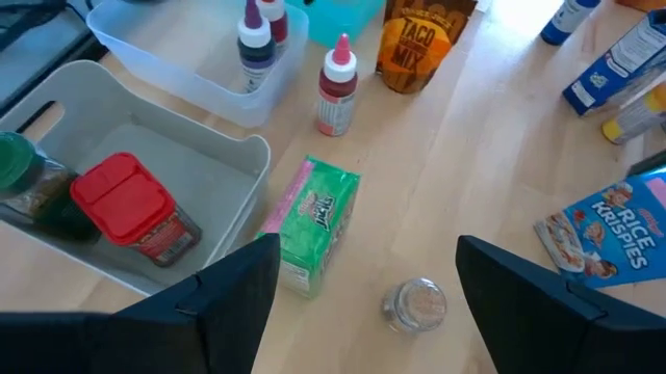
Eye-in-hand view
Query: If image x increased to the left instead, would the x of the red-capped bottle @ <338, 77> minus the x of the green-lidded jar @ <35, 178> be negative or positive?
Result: negative
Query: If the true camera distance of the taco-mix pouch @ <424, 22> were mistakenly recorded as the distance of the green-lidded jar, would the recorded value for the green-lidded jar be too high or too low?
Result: too high
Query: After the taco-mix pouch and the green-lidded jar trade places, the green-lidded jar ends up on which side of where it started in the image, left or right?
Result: right
